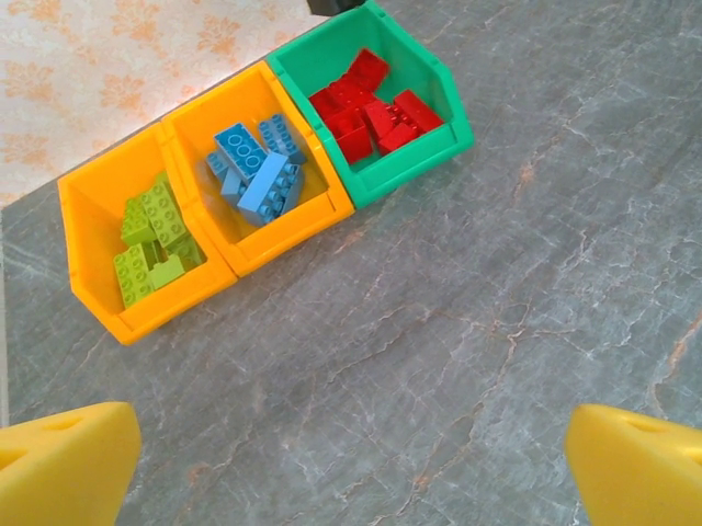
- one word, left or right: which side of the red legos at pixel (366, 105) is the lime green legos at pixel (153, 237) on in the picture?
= left
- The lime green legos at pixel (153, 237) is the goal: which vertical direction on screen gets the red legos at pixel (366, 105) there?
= down
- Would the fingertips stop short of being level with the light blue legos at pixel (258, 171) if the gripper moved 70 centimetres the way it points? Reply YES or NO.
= NO
